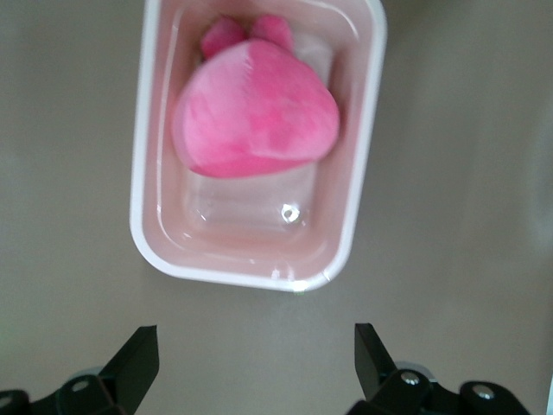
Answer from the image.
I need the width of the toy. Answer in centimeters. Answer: 17.0
